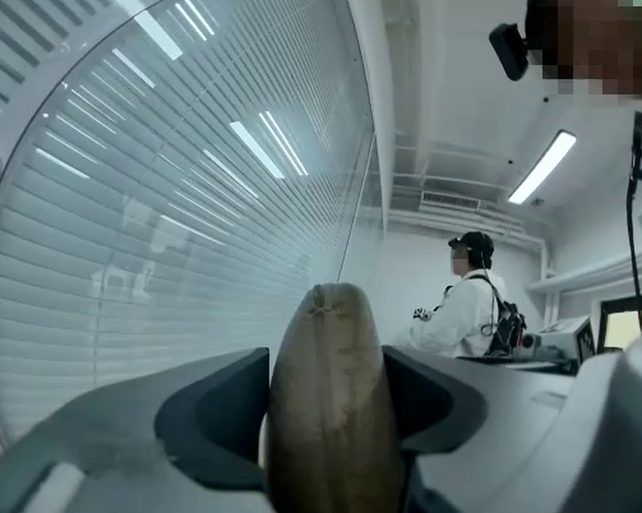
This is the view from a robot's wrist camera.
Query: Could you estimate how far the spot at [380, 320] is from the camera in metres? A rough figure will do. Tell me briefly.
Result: 3.0 metres or so.
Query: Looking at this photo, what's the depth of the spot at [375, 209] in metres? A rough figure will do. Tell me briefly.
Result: About 1.8 metres.
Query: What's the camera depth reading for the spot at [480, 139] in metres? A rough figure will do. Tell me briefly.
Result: The depth is 1.7 metres.
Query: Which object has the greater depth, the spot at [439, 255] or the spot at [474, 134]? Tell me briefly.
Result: The spot at [439, 255] is further away.
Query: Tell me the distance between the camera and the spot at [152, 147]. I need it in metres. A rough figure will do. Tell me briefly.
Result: The depth is 0.2 metres.
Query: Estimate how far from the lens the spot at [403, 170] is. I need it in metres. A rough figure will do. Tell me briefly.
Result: Approximately 2.7 metres.
